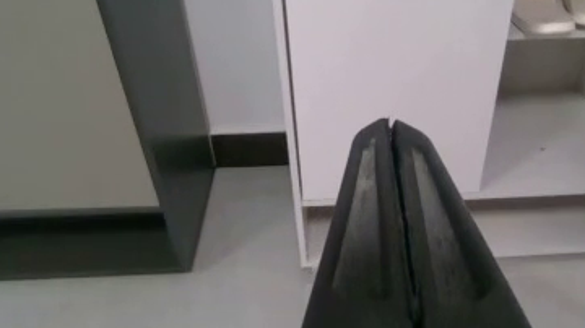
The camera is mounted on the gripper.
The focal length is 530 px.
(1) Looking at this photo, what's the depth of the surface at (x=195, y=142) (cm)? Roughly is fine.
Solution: 90
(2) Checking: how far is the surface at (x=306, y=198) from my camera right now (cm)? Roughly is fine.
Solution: 75
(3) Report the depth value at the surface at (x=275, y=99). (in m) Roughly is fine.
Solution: 0.96
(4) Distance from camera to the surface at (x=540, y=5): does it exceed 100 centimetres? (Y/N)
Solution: N
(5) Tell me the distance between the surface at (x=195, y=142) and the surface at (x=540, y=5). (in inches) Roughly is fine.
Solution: 22
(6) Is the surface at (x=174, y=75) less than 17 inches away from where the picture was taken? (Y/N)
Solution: N
